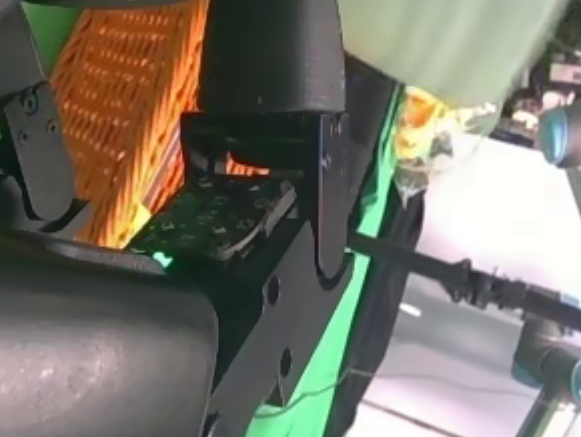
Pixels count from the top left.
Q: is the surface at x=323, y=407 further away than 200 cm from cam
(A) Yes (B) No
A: (B) No
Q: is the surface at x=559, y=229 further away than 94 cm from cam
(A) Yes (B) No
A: (A) Yes
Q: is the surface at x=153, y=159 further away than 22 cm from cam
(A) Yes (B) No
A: (A) Yes
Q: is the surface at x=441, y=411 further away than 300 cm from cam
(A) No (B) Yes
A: (A) No
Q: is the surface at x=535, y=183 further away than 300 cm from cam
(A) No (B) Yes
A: (A) No
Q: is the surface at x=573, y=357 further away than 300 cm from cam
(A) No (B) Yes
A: (A) No
